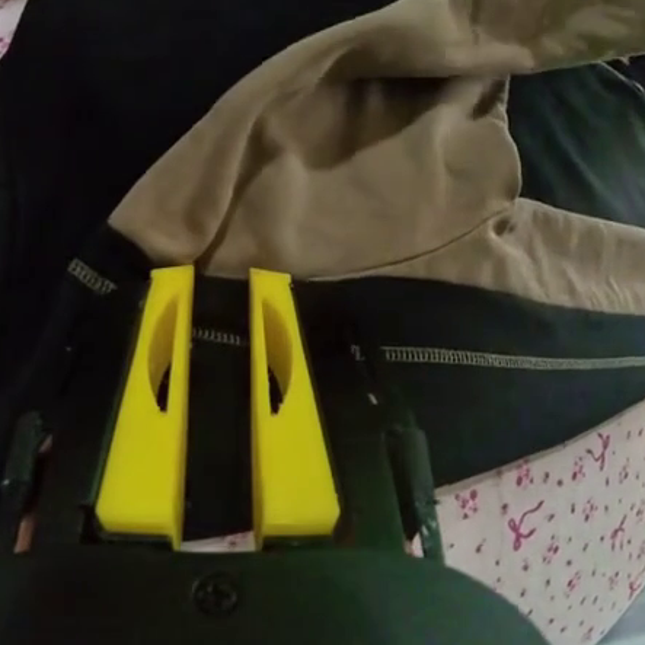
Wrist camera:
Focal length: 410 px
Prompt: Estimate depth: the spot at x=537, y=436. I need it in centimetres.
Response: 24.0 centimetres.

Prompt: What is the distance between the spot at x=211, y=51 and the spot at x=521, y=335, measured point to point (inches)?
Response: 9.8 inches.

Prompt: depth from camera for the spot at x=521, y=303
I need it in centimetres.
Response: 24.5 centimetres.

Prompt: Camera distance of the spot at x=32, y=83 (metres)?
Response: 0.142 metres.

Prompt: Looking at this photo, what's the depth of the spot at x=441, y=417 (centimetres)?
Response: 21.0 centimetres.

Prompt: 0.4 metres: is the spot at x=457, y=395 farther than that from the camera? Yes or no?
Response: No.

